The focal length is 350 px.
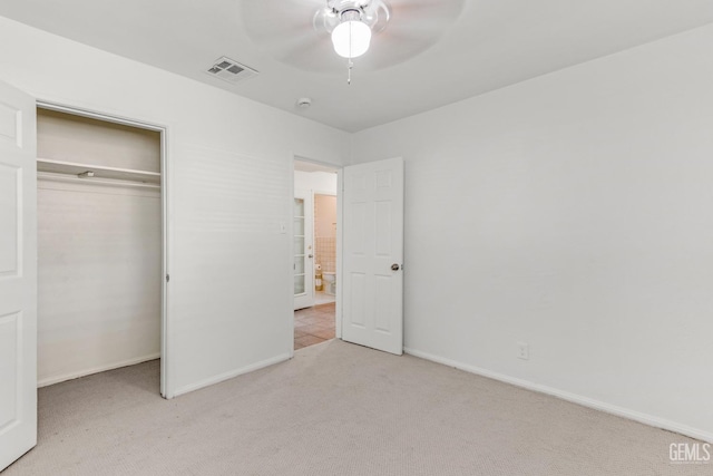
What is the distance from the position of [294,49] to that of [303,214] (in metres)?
4.06

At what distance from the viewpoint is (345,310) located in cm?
412

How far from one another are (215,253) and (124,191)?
121 cm

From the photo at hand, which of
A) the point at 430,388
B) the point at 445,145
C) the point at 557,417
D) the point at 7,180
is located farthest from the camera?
the point at 445,145

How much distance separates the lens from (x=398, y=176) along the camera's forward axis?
361 cm

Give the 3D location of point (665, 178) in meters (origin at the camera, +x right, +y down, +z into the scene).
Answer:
(2.00, -0.38, 2.25)

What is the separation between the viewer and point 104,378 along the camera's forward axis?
9.86 ft

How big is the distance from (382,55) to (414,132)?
152cm

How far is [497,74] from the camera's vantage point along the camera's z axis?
270 cm

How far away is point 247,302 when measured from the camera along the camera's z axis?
3.17m

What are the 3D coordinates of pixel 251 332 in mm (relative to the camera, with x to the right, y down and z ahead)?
(-968, 870, 3195)

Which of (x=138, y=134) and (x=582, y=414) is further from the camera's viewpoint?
(x=138, y=134)

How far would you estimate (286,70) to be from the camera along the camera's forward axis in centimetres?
262

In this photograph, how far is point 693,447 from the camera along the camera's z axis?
2047mm

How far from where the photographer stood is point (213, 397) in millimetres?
2664

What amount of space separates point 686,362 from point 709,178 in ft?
3.76

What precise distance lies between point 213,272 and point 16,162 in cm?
141

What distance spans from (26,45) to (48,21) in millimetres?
199

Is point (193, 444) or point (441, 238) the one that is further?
point (441, 238)

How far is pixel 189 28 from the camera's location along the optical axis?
2111mm

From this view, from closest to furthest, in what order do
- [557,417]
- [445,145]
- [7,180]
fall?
[7,180] → [557,417] → [445,145]

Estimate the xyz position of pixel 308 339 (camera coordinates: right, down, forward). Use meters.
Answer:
(-0.58, 1.22, 4.19)

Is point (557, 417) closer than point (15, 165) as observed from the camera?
No
